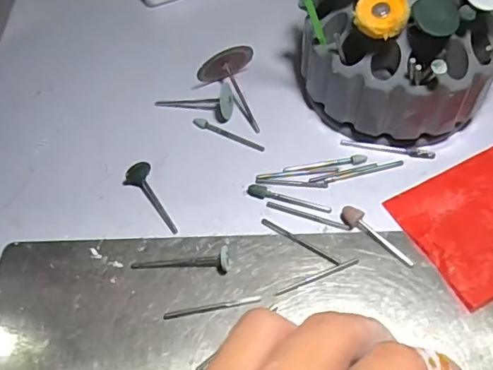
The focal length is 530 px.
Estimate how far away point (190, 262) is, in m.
0.24
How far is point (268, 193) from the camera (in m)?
0.27
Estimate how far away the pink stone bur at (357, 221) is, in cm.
25.4
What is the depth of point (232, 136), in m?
0.29
